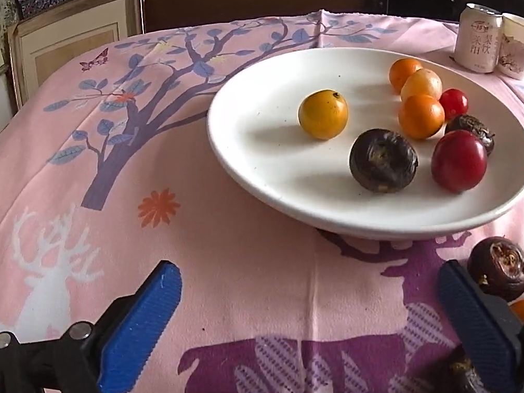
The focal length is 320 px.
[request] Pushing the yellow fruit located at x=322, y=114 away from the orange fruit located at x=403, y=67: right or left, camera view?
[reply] left
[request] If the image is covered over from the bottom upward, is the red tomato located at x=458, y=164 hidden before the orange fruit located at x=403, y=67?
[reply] yes
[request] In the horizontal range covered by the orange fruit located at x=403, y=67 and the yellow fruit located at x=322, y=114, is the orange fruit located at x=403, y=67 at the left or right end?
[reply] right
